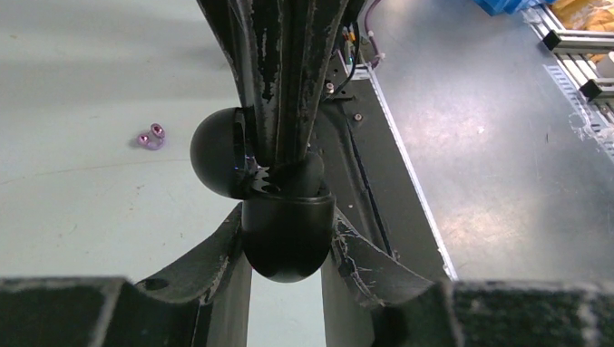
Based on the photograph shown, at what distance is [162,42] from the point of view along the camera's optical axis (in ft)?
1.668

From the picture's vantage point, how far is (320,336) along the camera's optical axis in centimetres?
36.3

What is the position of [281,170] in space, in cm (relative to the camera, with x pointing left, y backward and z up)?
(0.6, -9.7, 0.1)

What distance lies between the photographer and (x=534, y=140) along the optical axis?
0.569m

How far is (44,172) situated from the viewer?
380 mm

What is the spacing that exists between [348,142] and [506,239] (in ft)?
0.713

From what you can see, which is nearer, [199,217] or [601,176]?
[199,217]

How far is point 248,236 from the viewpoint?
3.95 inches

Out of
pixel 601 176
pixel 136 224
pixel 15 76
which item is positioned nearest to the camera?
pixel 136 224

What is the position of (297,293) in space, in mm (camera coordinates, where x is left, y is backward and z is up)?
(9, -379, -115)

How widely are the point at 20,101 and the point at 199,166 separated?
434 mm

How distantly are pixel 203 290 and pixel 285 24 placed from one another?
5.1cm

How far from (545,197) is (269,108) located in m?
0.538

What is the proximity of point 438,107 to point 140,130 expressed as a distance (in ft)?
1.309

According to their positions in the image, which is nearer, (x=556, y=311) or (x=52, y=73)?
(x=556, y=311)

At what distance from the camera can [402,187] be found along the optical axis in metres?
0.469

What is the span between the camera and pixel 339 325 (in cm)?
8.4

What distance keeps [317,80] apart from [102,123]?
1.356 ft

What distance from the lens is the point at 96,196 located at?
381 millimetres

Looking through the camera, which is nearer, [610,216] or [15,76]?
[15,76]

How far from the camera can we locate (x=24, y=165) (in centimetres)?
37.9

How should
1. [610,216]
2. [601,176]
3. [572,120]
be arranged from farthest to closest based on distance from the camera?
[572,120]
[601,176]
[610,216]

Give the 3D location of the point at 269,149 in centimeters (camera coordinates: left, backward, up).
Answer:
(0.9, -9.2, 0.6)
